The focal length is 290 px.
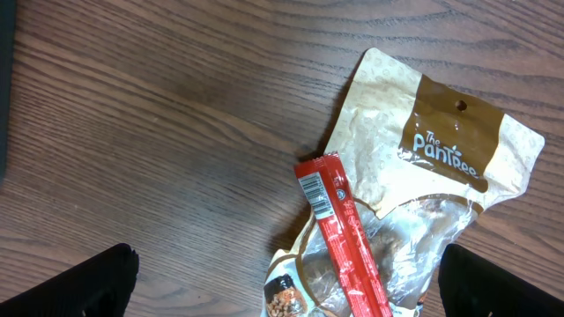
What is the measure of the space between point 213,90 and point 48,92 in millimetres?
120

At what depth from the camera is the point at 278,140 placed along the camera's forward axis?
0.701 feet

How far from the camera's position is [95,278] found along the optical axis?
7.4 cm

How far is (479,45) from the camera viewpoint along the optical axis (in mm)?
194

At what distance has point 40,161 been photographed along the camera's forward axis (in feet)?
0.718

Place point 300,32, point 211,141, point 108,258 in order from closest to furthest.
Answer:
point 108,258 → point 300,32 → point 211,141

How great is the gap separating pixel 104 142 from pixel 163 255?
0.344ft

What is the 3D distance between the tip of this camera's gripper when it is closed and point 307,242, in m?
0.124

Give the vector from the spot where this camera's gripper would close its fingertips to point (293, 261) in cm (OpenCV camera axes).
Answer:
(0.8, 4.4, 12.2)

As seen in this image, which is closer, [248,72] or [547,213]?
[248,72]

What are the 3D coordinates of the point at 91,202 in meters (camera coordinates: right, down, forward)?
(-0.155, 0.034, 0.229)

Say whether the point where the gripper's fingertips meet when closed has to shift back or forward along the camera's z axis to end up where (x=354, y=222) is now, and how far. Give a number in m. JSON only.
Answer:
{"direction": "forward", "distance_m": 0.106}

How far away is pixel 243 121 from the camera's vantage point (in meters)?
0.210

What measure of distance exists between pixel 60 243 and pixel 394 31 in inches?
12.26

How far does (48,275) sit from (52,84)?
0.168 m

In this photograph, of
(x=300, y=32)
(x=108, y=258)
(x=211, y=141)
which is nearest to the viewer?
(x=108, y=258)

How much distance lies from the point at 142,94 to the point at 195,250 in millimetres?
132

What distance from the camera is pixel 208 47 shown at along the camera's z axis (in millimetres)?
195

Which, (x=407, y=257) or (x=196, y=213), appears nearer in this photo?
(x=407, y=257)

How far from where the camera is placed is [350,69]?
0.653 ft

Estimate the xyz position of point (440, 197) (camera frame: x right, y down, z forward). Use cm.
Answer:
(10.9, 2.7, 19.8)

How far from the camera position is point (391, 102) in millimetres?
193

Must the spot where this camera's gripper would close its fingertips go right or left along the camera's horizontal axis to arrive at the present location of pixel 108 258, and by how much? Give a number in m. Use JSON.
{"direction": "left", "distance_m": 0.049}

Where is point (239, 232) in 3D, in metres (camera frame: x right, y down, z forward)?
(-0.036, 0.061, 0.236)

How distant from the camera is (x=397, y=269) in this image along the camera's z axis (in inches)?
8.19

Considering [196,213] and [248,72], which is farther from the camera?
[196,213]

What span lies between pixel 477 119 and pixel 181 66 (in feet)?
0.687
